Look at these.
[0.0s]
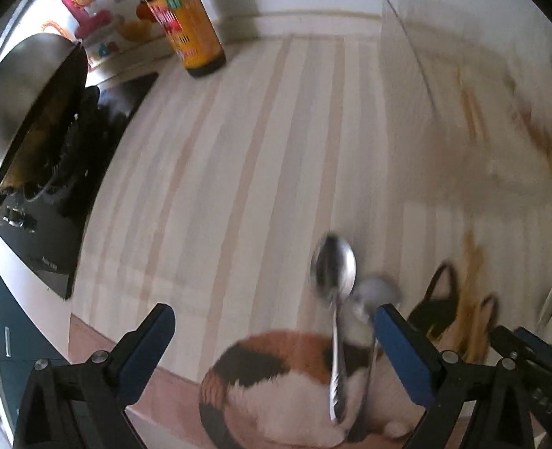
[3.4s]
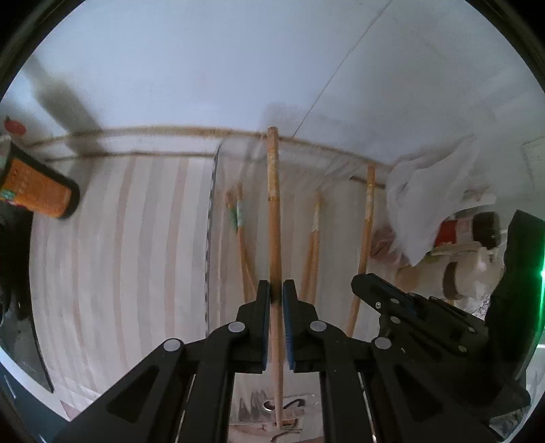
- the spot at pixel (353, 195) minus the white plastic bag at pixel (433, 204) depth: 0.097 m
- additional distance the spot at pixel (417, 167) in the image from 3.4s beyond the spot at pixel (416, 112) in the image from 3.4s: 0.055 m
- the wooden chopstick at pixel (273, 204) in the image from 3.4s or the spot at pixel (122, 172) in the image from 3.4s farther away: The spot at pixel (122, 172) in the image from 3.4s
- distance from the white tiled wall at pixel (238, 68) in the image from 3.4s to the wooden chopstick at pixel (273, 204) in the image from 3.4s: 0.117 m
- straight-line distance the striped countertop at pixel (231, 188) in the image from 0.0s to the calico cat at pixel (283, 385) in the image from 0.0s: 0.191 m
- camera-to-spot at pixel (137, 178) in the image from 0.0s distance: 0.268 m
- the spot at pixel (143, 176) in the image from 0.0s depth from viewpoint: 0.266 m
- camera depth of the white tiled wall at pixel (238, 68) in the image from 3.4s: 0.129 m
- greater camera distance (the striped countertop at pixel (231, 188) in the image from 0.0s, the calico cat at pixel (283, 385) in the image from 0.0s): The striped countertop
